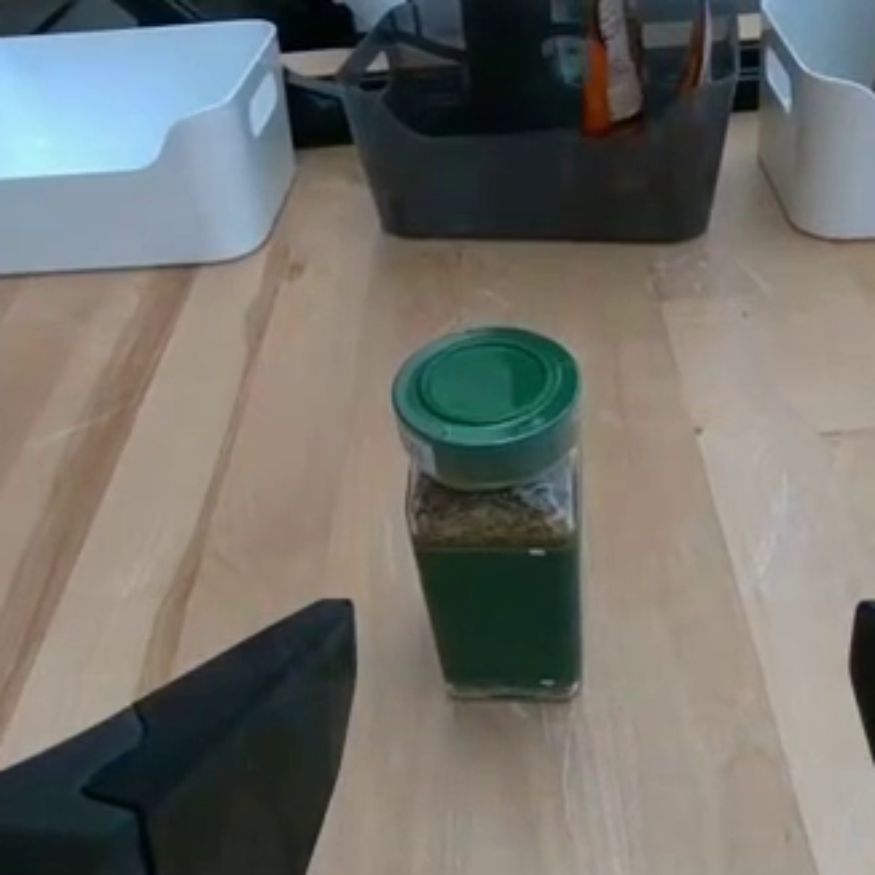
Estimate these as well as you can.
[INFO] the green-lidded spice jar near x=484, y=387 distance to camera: 20.3 cm
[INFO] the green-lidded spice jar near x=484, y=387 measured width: 4.2 cm
